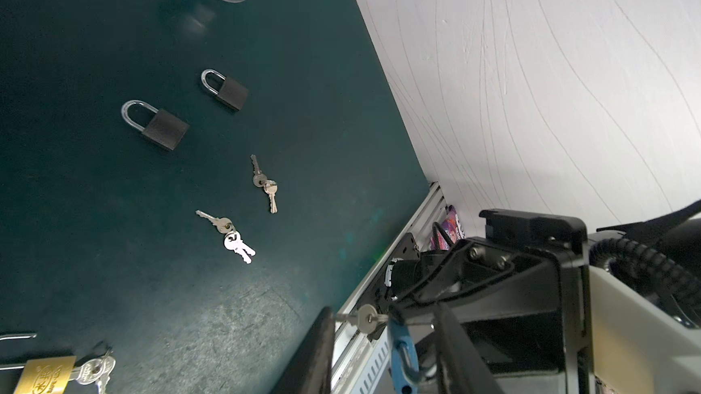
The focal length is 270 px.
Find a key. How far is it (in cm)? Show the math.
Position in the image: (271, 186)
Endpoints: (270, 180), (270, 211)
Span in pixels = 211 - 180 = 31 px
Real span ≈ 3.8 cm
Depth = focal length · real span / span in pixels = 270 · 3.8 / 31 = 33.1 cm
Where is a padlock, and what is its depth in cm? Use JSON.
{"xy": [166, 129], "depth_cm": 27.2}
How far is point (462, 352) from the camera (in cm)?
7.3
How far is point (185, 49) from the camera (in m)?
0.31
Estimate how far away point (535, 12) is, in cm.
51.4
